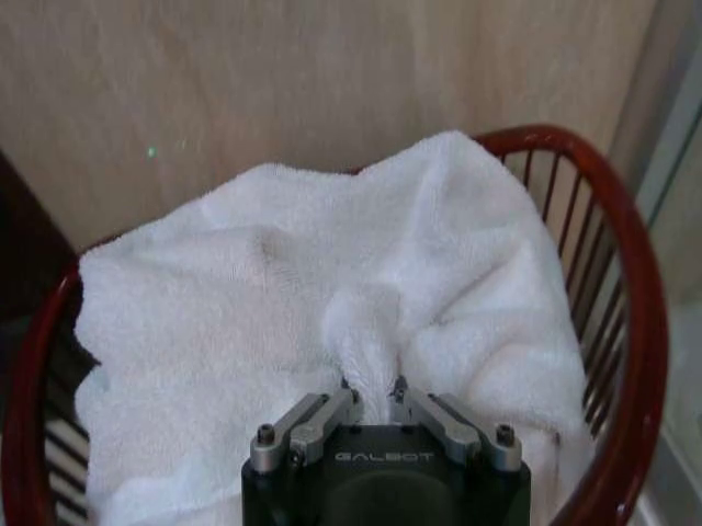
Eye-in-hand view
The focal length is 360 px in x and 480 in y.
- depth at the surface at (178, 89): 0.245 m
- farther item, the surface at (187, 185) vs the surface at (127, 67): the surface at (187, 185)
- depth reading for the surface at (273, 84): 0.253 m
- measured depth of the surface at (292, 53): 0.244 m
